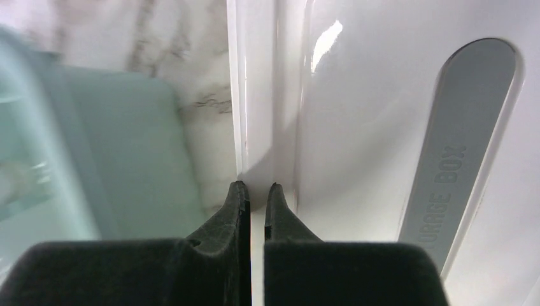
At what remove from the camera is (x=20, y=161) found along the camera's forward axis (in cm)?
21.7

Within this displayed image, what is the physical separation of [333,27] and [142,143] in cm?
13.7

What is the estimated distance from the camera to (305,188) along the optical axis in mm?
154

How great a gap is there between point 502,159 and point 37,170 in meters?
0.321

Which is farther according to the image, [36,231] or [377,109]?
[36,231]

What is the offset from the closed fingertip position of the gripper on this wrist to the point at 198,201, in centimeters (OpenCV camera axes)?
(-6.7, 2.8, 12.7)

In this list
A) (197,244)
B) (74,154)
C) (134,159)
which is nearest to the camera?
(197,244)

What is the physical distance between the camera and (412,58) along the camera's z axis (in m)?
0.129

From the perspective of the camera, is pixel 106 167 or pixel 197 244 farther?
pixel 106 167

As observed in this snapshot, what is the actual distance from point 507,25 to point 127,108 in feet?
0.666

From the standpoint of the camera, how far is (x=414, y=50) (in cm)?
12.7

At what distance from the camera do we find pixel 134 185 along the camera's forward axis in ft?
0.542

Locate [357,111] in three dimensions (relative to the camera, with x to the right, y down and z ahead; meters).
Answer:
(0.043, -0.022, 0.138)

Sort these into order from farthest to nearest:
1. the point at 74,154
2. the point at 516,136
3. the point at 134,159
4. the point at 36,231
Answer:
1. the point at 36,231
2. the point at 134,159
3. the point at 516,136
4. the point at 74,154

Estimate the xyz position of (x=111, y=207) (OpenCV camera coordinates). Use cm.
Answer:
(-8.2, 2.7, 14.1)

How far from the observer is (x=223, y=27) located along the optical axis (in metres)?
0.227

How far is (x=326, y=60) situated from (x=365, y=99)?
2.7 centimetres

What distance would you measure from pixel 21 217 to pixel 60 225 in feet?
0.100

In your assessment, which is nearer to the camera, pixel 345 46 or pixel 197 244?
pixel 197 244

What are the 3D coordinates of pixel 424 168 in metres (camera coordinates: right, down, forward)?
(0.083, 0.008, 0.149)

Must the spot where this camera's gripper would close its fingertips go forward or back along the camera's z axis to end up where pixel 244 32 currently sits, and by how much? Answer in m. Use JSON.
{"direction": "back", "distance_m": 0.036}

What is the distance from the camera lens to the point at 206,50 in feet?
0.769

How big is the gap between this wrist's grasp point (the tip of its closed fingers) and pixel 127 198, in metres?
0.077

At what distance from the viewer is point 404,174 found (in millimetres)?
150

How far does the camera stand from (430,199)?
0.510ft

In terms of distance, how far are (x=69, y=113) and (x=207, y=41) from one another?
0.464 ft

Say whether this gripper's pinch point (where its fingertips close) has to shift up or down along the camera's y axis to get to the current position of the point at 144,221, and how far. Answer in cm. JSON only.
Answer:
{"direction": "down", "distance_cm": 2.3}
